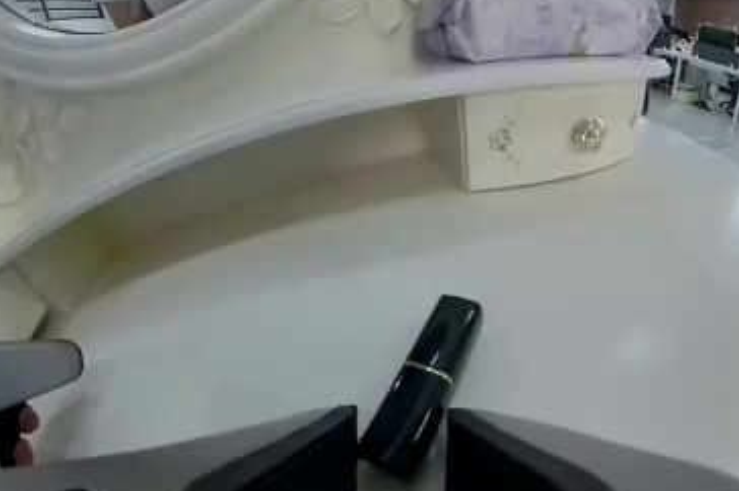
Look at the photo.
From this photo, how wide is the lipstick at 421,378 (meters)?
approximately 0.022 m

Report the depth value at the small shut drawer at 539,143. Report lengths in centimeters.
approximately 19.6 cm

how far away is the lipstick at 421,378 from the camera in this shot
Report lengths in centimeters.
approximately 11.8 cm

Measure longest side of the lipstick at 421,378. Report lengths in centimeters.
approximately 7.6 cm

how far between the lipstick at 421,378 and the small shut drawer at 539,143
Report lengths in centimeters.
approximately 17.3 cm

